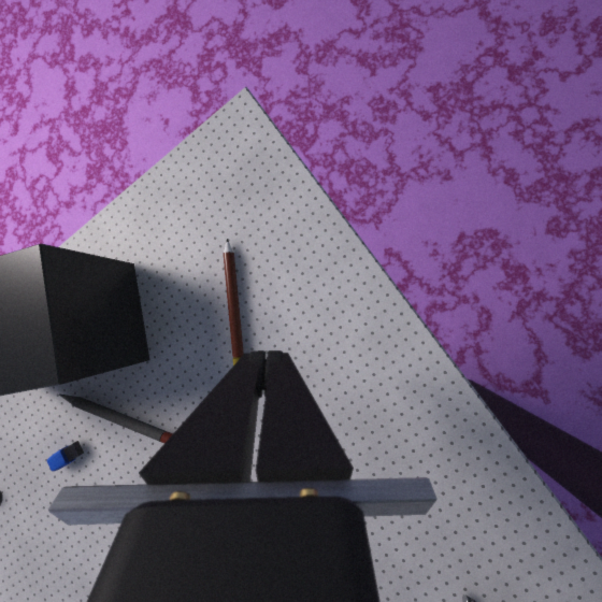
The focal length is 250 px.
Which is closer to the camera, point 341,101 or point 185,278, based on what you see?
point 185,278

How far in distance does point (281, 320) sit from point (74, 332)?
5.28 inches

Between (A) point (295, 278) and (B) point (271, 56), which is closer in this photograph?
(A) point (295, 278)

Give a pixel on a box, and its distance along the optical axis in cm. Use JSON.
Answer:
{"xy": [66, 317], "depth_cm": 15.8}

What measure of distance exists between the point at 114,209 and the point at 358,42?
1.214 metres

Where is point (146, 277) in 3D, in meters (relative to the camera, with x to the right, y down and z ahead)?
(-0.134, -0.020, 0.220)

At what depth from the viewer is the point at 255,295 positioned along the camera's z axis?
204mm

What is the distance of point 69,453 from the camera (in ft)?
0.717

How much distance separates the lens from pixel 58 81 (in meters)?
1.166

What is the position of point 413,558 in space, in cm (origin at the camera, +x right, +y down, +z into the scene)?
(8.0, 18.3, 18.0)

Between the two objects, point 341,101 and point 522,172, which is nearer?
point 522,172

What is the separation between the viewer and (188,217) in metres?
0.215

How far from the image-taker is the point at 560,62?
0.846 metres

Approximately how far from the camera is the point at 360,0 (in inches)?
37.68

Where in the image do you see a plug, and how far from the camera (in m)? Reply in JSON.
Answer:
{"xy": [65, 456], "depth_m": 0.218}

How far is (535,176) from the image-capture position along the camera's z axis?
2.780ft

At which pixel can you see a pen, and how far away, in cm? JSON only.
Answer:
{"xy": [232, 303], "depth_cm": 19.8}

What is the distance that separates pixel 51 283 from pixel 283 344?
152 mm

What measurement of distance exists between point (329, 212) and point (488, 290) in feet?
2.973

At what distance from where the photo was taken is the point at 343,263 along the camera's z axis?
0.194 metres
